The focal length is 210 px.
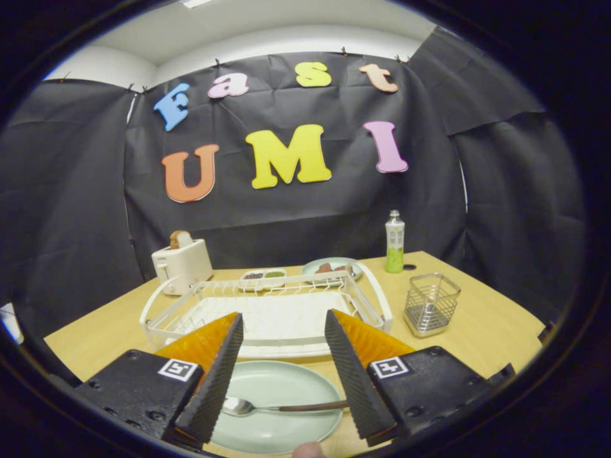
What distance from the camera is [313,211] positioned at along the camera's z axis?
88.2cm

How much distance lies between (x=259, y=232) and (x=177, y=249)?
0.40 m

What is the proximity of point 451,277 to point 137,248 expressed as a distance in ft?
4.49

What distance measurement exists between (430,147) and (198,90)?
4.252ft

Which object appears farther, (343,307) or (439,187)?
(439,187)

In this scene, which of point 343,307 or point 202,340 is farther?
point 343,307

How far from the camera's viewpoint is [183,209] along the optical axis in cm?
85.0

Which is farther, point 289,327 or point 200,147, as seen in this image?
point 200,147

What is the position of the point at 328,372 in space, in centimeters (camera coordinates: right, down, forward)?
(4.0, 23.5, 22.2)

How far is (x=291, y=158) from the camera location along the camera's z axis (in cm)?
86.0

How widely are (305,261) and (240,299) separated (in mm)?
455

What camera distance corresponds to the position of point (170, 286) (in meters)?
0.50

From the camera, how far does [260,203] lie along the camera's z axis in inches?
34.32

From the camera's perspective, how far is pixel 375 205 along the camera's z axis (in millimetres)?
888

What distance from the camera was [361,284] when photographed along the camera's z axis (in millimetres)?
555

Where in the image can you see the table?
(482, 318)

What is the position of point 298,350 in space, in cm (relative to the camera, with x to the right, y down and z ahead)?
(-0.6, 21.5, 26.5)

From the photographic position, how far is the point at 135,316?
0.35m

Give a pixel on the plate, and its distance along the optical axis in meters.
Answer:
(278,385), 0.187 meters

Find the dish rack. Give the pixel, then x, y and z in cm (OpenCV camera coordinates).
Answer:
(265, 312), at (-8.5, 21.3, 41.7)
